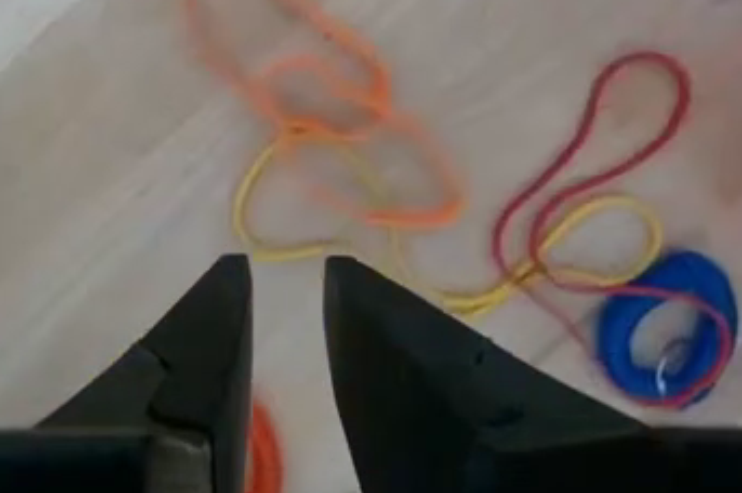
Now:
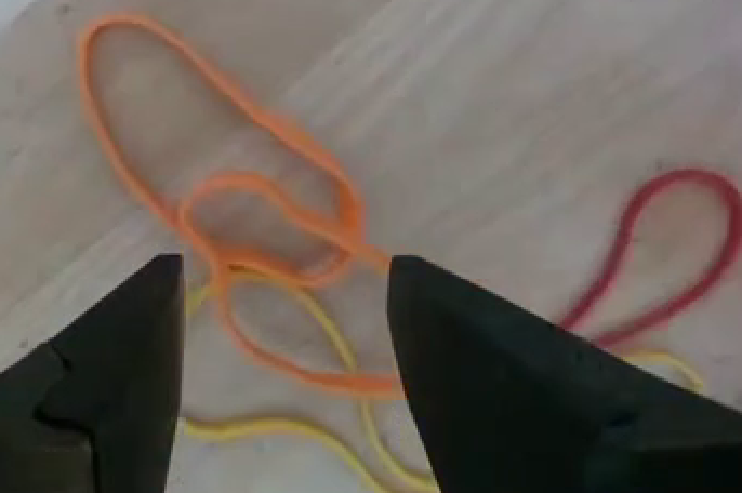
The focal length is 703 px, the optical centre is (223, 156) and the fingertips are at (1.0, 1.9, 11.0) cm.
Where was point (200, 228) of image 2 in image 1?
[272, 100]
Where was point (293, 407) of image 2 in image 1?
[340, 236]
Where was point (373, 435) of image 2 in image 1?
[400, 260]
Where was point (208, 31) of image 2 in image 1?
out of view
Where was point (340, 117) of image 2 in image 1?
[374, 14]
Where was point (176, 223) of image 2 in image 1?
[254, 97]
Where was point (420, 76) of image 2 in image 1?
out of view
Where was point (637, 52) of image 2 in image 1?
out of view
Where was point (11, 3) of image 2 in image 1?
out of view
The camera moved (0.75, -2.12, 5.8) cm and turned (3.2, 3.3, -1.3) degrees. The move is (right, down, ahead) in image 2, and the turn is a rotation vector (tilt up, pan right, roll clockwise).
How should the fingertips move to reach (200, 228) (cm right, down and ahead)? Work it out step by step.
Same point in image 1: (272, 100)
Lens distortion: small
With the camera's turn undone = (272, 100) rotated by (-3.2, -3.3, 1.3) degrees = (232, 140)
Disparity in y = 140 - 228 = -88 px
Pixels from centre = 140 - 156 = -16 px
Depth = (focal length * move down - pixels from centre * move ahead) / disparity = (703 * (-2.12) - (-16) * 5.8) / (-88) = (-1490.36 - (-92.8)) / (-88) = -1397.56 / (-88) = 15.9 cm
Right of the camera = (x - centre x) * depth / focal length = (200 - 223) * 15.9 / 703 = -0.5 cm
Down from the camera = (y - centre y) * depth / focal length = (228 - 156) * 15.9 / 703 = 1.6 cm
Offset = (right, down, depth) - fingertips = (-0.5, 1.6, 15.9) - (1.0, 1.9, 11.0) = (-1.5, -0.3, 4.9) cm
Between the fingers? no
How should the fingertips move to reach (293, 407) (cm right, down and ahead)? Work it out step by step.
Same point in image 1: (340, 236)
Lens distortion: small
With the camera's turn undone = (340, 236) rotated by (-3.2, -3.3, 1.3) degrees = (297, 277)
Disparity in y = 277 - 407 = -130 px
Pixels from centre = 277 - 156 = 121 px
Depth = (focal length * move down - pixels from centre * move ahead) / disparity = (703 * (-2.12) - 121 * 5.8) / (-130) = (-1490.36 - 701.8) / (-130) = -2192.16 / (-130) = 16.9 cm
Right of the camera = (x - centre x) * depth / focal length = (293 - 223) * 16.9 / 703 = 1.7 cm
Down from the camera = (y - centre y) * depth / focal length = (407 - 156) * 16.9 / 703 = 6.0 cm
Offset = (right, down, depth) - fingertips = (1.7, 6.0, 16.9) - (1.0, 1.9, 11.0) = (0.7, 4.1, 5.9) cm
Between the fingers? no
